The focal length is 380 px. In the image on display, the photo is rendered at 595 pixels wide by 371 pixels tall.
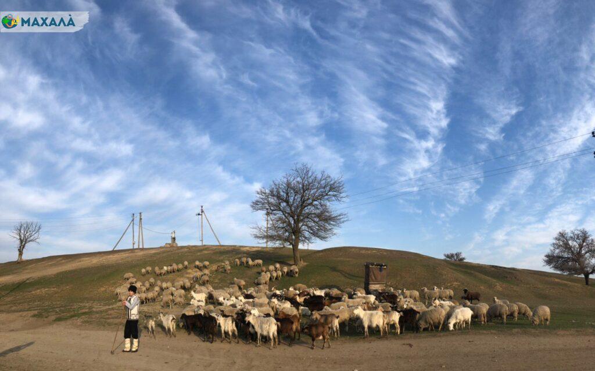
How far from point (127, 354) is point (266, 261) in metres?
31.7

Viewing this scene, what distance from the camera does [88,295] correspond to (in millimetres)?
33938

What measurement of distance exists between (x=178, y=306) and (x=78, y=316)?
18.3 ft

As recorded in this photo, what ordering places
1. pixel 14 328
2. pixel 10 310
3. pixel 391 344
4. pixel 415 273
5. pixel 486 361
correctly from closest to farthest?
pixel 486 361 < pixel 391 344 < pixel 14 328 < pixel 10 310 < pixel 415 273

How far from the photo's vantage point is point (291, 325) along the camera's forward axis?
1527 cm

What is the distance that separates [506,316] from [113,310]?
22023 millimetres

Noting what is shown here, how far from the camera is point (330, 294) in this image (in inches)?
948

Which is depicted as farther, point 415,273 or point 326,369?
point 415,273

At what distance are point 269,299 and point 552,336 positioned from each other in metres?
14.5

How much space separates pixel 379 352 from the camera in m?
13.5

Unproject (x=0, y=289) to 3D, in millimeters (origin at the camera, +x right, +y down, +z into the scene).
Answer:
(-31279, 10937, 40312)

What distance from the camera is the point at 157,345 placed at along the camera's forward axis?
1512cm

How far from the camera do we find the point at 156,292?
30781 mm

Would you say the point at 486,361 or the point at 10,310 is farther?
the point at 10,310

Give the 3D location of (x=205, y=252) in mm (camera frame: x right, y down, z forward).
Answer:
(-13001, 9392, 53969)

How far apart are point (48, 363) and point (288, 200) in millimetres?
32217

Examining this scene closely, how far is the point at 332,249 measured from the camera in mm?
52969

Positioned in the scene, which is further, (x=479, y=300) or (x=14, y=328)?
(x=479, y=300)

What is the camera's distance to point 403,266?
3916 cm

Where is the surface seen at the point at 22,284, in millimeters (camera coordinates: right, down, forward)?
(-29444, 10625, 41000)

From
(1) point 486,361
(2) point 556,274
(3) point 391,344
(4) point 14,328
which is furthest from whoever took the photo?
(2) point 556,274

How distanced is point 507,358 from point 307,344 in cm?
699

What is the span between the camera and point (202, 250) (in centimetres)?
5566
